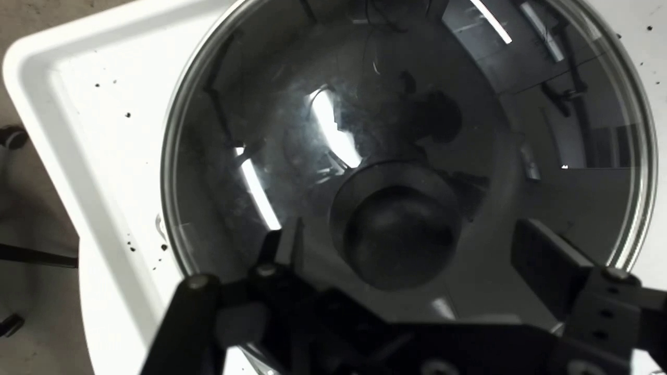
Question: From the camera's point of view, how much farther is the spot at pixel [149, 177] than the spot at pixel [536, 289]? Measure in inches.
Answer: About 7.0 inches.

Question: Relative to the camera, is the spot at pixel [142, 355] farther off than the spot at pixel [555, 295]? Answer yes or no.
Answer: Yes.

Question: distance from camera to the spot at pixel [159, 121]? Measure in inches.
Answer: Estimated at 11.9 inches.

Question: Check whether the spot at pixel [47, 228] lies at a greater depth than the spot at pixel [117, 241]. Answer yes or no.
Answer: Yes.

